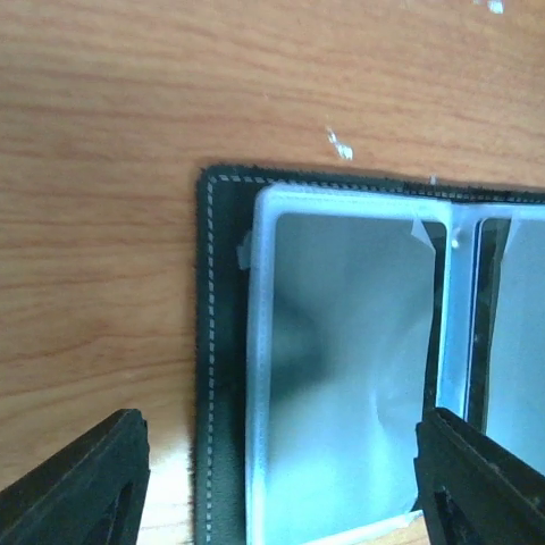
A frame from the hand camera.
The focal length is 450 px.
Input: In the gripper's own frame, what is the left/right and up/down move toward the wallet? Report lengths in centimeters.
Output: 2.2 right, then 1.7 up
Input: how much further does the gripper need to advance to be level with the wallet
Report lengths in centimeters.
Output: 3.0
